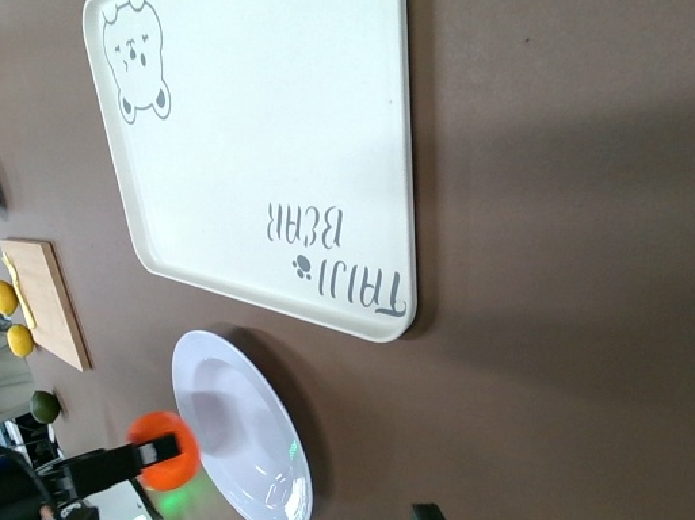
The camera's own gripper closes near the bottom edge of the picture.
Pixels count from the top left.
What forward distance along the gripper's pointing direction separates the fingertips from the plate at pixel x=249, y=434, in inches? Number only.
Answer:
14.4
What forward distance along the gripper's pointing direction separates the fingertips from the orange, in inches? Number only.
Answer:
14.8
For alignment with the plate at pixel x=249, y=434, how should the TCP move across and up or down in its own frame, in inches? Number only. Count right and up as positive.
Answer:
-1.1, -3.9
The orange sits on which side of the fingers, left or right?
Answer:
left
